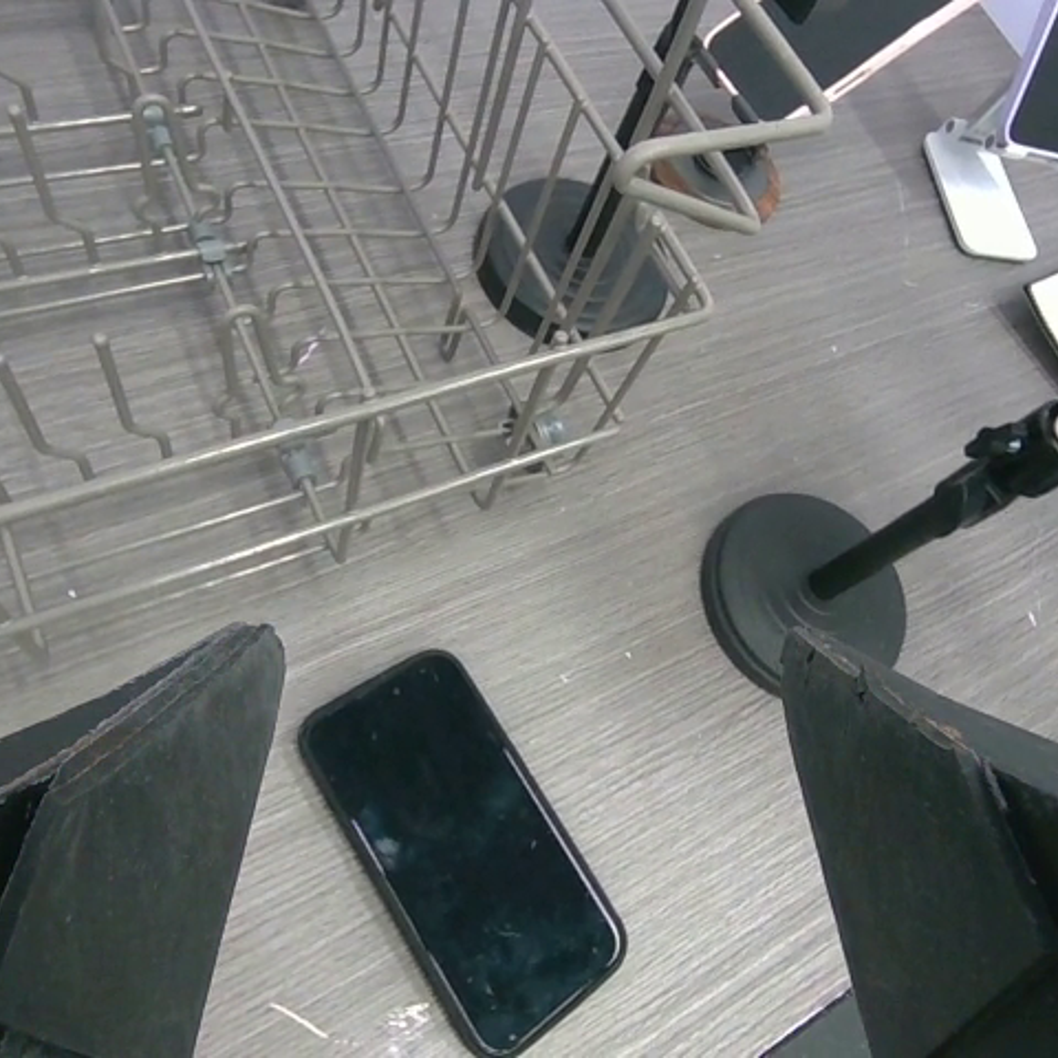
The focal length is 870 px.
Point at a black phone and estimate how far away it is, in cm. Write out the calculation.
Pixel: (514, 935)
Opposite edges: (366, 684), (561, 1014)
Apparent span = √((561 - 366)² + (1014 - 684)²) = 383 px
Actual span ≈ 14.8 cm
Depth = focal length × actual span / apparent span = 870 × 14.8 / 383 = 33.6 cm
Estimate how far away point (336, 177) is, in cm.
46.6
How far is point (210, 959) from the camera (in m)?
0.118
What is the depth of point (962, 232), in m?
0.598
